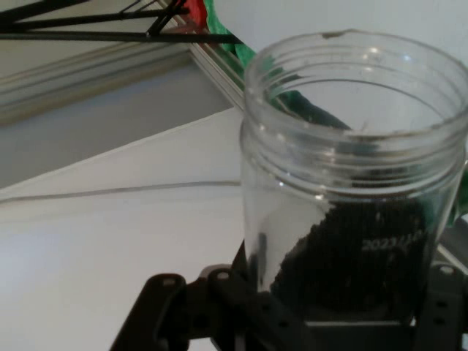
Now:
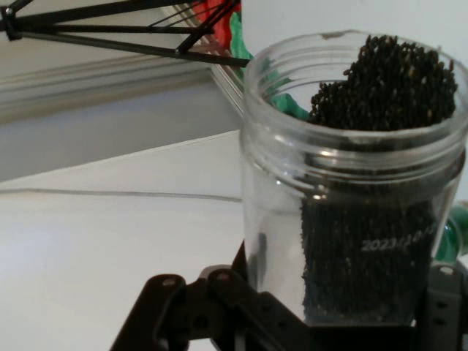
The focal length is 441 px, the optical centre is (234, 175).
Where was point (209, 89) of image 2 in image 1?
[191, 71]
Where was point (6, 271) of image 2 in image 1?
[1, 286]
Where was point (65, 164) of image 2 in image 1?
[51, 168]
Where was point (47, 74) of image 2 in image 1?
[22, 76]
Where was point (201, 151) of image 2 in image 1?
[190, 136]
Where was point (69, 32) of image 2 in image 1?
[37, 28]
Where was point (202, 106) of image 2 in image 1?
[187, 90]
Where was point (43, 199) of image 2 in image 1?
[32, 206]
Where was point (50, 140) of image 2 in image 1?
[33, 144]
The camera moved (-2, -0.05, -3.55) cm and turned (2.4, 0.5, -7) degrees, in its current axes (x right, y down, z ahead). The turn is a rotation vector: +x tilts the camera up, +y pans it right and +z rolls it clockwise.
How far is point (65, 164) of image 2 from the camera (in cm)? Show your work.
Same point in image 1: (51, 168)
Lens distortion: small
With the camera's turn undone = (51, 168) rotated by (-2.4, -0.5, 7) degrees = (48, 164)
Disparity in x = 48 − 65 = -17 px
Pixels from centre = 48 − 234 = -186 px
Depth = (focal length × move right − pixels from centre × move ahead) ÷ disparity = (441 × (-2) − (-186) × (-3.55)) ÷ (-17) = (-882 − 660.3) ÷ (-17) = -1542.3 ÷ (-17) = 90.7 cm
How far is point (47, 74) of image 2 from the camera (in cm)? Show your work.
Same point in image 1: (22, 76)
Lens distortion: small
With the camera's turn undone = (22, 76) rotated by (-2.4, -0.5, 7) degrees = (32, 70)
Disparity in x = 32 − 47 = -15 px
Pixels from centre = 32 − 234 = -202 px
Depth = (focal length × move right − pixels from centre × move ahead) ÷ disparity = (441 × (-2) − (-202) × (-3.55)) ÷ (-15) = (-882 − 717.1) ÷ (-15) = -1599.1 ÷ (-15) = 106.6 cm
